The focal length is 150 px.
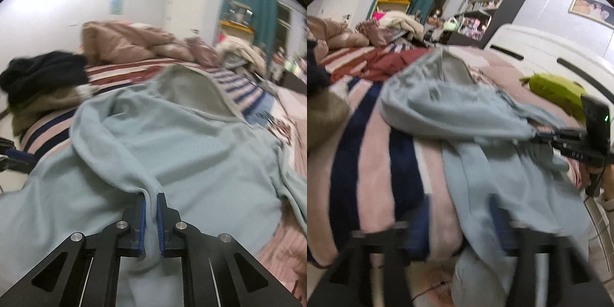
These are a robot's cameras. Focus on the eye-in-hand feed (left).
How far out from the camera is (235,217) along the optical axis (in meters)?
0.14

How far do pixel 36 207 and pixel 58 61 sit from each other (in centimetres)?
35.9

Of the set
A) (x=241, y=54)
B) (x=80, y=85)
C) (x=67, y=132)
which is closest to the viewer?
(x=67, y=132)

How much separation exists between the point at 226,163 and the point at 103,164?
178 mm

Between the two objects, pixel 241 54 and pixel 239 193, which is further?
pixel 241 54

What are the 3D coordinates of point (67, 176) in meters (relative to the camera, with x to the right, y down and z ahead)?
(-0.115, 0.029, 0.168)

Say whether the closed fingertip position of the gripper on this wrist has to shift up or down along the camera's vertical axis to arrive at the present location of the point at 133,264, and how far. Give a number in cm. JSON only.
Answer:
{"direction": "down", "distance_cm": 6.0}

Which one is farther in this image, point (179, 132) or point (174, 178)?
point (179, 132)

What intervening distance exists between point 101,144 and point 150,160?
68 millimetres

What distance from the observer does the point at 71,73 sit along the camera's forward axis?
0.29 meters

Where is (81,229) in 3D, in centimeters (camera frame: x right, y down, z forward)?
(-7.6, 8.0, 12.5)

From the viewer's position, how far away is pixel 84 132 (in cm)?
19.7

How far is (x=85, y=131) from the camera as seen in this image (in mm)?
196

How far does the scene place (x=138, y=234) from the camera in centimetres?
6.8

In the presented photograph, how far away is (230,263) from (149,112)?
0.807 ft

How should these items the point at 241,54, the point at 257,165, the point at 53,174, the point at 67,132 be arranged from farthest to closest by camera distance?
the point at 241,54 → the point at 67,132 → the point at 257,165 → the point at 53,174

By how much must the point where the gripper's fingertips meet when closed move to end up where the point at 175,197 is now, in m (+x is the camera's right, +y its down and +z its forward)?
(0.030, 0.010, 0.038)

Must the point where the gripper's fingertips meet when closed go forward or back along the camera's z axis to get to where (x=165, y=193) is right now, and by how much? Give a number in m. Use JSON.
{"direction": "forward", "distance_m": 0.041}

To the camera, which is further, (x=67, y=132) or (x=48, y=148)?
(x=67, y=132)

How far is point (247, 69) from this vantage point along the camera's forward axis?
4.175 feet

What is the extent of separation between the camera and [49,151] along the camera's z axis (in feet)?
0.69

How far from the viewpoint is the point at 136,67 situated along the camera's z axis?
62.3cm

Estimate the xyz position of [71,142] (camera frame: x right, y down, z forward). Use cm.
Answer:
(-12.5, -1.8, 19.7)

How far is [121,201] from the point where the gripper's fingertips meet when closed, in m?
0.04

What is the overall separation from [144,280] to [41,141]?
11.38 inches

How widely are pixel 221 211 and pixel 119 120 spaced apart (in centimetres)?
21.6

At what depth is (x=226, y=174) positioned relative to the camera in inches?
7.53
